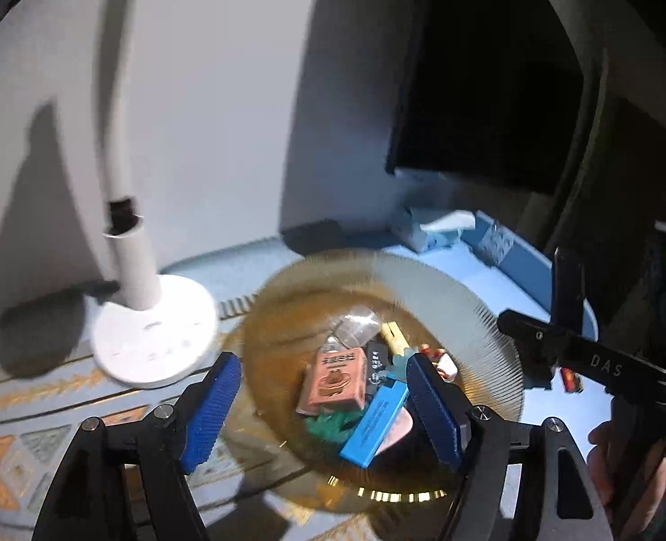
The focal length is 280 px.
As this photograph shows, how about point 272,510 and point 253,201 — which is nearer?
point 272,510

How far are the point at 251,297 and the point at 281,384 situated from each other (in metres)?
0.14

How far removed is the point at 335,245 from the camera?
442 millimetres

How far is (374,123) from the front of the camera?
37.6cm

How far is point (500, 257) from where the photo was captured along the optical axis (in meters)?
0.51

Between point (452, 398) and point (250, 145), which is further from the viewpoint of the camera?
point (250, 145)

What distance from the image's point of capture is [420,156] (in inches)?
12.64

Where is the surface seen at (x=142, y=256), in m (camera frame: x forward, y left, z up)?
(0.230, 0.190, 0.016)

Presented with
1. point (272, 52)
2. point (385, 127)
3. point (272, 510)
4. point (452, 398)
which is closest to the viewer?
point (452, 398)

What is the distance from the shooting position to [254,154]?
314mm

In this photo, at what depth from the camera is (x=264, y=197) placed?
1.181 feet

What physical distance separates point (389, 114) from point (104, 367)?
0.50 m

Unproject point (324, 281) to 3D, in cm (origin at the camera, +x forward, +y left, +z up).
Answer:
(31.2, 0.9, -1.3)

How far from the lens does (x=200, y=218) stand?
0.32 meters

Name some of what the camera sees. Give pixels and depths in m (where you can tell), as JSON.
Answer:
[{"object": "ribbed amber glass plate", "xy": [473, 316]}, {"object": "pink card box", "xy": [335, 381], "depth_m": 0.206}]

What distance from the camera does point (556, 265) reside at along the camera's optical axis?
0.945 ft

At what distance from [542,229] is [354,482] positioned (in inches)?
72.64

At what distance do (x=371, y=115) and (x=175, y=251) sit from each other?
341 mm
